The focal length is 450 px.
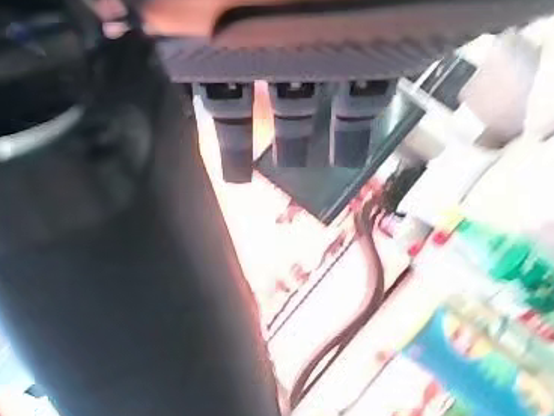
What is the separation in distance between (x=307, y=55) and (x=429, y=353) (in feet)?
1.267

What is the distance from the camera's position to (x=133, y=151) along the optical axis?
0.194 feet

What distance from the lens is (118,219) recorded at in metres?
0.060

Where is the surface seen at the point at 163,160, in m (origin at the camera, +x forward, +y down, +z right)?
(0.063, -0.007, -0.016)

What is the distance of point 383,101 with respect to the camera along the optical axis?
4.71 inches

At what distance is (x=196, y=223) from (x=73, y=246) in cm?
1.9

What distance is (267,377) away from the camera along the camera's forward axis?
0.095m

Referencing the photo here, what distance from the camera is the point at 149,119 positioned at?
0.196 ft

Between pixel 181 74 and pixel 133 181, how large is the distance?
3.2 cm

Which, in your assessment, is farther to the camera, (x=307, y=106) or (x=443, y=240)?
(x=443, y=240)

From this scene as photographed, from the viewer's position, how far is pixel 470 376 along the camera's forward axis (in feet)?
1.308

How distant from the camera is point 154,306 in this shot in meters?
0.068

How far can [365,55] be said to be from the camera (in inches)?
2.85

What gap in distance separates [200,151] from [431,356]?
389mm

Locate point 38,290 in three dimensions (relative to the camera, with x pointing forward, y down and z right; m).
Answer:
(0.062, 0.011, -0.034)

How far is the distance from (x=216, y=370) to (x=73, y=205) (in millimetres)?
41

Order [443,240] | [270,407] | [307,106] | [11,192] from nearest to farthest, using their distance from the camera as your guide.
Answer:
[11,192] → [270,407] → [307,106] → [443,240]

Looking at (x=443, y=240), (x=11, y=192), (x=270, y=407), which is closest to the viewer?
(x=11, y=192)

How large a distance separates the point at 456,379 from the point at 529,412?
0.059 metres

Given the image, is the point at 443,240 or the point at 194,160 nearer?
the point at 194,160

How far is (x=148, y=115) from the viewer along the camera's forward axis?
59 millimetres

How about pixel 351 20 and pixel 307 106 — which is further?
pixel 307 106

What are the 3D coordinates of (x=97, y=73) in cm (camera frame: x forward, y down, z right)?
(5.6, -1.7, -2.3)
